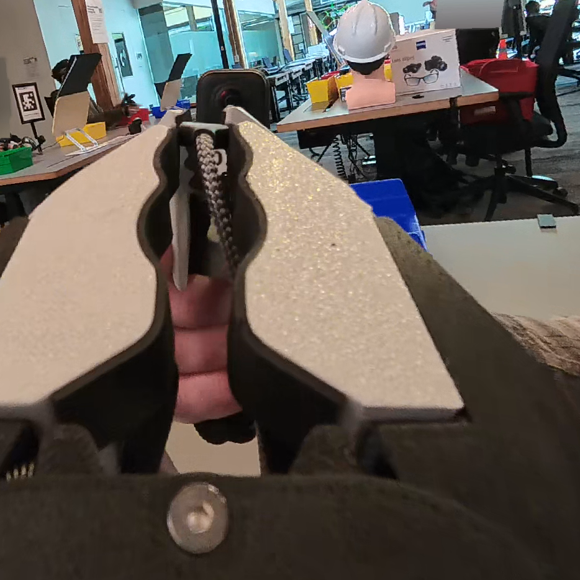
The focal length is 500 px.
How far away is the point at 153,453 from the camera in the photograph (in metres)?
0.25

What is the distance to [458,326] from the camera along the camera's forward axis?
81 mm

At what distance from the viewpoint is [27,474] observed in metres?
0.06

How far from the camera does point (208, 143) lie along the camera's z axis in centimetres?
13.1

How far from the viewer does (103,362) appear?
0.223 feet

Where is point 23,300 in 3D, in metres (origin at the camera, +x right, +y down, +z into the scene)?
(-0.041, 0.001, 0.073)

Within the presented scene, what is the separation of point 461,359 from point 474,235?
742 millimetres

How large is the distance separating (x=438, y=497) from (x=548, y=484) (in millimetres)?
13

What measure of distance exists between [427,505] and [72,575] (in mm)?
35

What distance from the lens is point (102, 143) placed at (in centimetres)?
270.1

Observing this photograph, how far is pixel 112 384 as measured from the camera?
0.224 feet

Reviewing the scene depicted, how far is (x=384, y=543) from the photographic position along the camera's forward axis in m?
0.06

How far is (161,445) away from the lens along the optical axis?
269mm

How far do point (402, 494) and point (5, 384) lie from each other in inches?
1.90

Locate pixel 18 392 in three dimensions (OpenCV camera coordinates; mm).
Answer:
(-35, 13, 64)

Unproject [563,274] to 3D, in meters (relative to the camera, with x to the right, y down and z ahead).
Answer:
(0.301, -0.031, 0.648)
